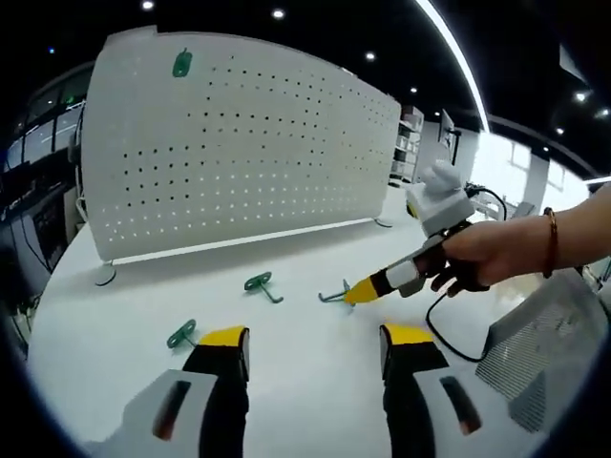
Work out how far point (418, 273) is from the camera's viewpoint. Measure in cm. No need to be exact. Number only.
18
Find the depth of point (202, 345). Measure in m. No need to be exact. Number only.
0.07
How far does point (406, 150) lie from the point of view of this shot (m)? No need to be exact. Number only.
3.88
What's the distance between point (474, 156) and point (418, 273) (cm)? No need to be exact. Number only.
585
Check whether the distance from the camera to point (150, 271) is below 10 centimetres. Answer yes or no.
No
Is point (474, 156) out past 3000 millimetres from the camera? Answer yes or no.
Yes
